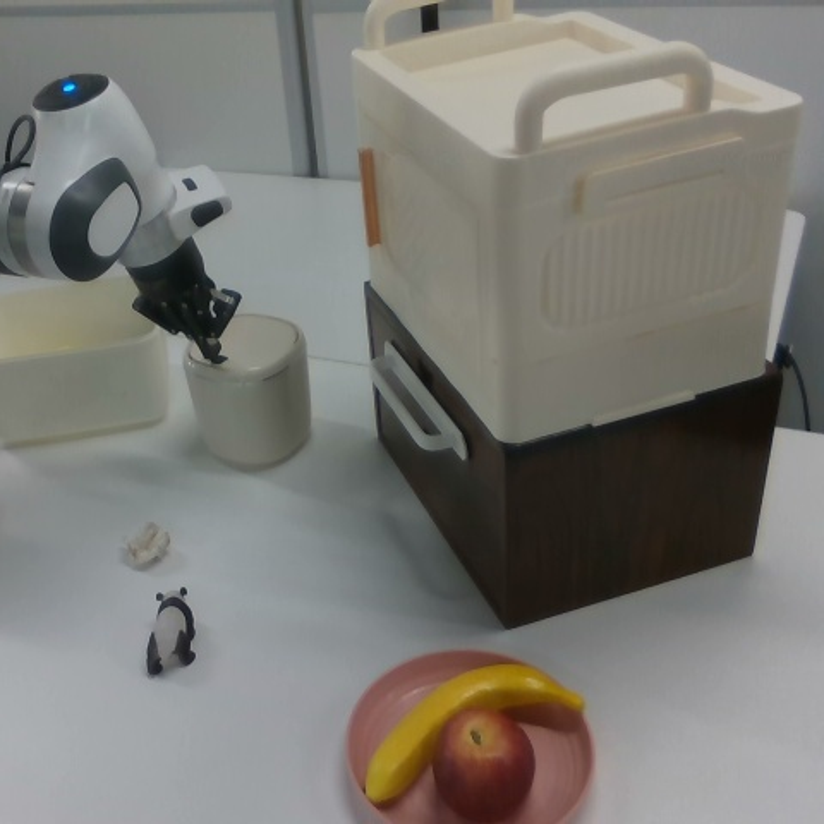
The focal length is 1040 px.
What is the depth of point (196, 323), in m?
1.101
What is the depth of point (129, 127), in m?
0.914
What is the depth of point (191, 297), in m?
1.075
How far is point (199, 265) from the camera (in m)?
1.053
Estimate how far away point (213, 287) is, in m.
1.076
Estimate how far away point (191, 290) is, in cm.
106.6
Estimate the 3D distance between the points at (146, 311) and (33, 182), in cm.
26.7
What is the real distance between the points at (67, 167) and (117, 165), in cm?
4.7
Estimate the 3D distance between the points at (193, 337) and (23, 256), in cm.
27.9
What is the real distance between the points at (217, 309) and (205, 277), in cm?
3.8
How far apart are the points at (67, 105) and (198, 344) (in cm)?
33.6
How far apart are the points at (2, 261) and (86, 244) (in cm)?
8.7
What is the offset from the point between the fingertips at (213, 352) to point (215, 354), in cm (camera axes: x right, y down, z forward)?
0.3, 0.3, -1.1
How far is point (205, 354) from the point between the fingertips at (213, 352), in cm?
1.5
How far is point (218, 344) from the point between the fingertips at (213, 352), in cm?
2.1
